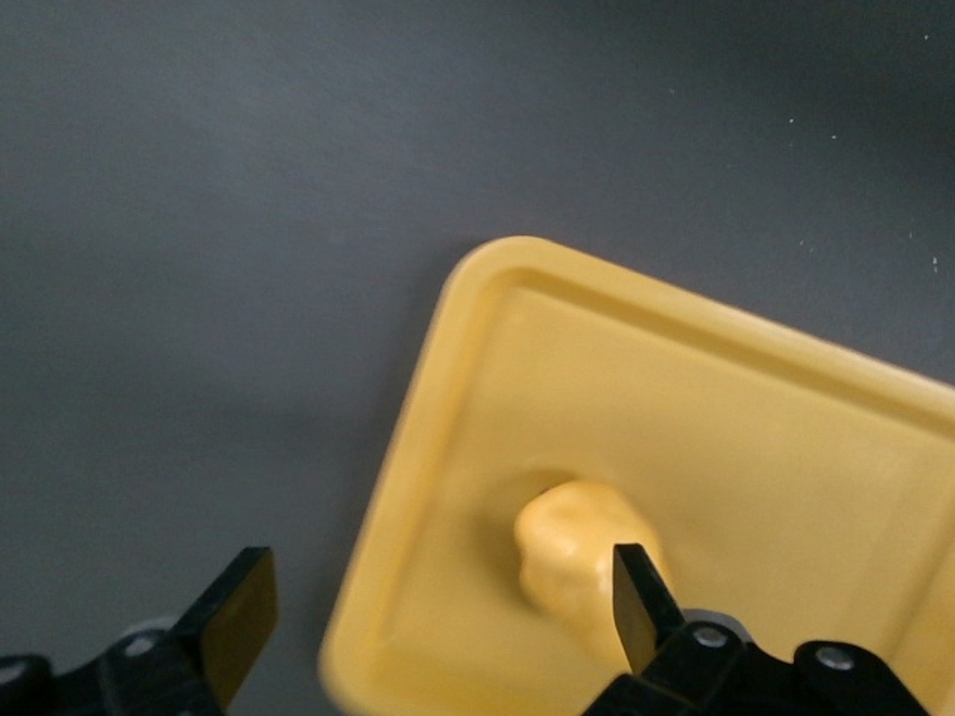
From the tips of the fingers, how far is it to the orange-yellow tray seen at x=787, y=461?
224 mm
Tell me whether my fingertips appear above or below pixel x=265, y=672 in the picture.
above
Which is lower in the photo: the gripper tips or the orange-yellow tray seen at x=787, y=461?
the gripper tips
